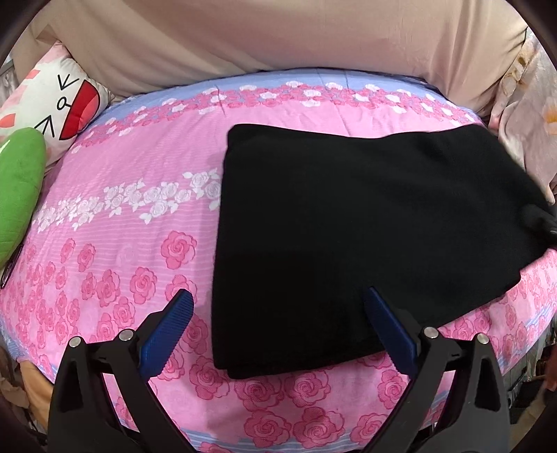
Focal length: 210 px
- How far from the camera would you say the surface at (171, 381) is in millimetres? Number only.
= 117
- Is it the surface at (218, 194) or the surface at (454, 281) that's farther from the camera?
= surface at (218, 194)
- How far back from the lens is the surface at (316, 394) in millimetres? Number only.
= 113
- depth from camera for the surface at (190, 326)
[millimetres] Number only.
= 145
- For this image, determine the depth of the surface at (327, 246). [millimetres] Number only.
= 146
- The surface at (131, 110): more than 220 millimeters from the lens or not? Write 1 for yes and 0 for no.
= 1
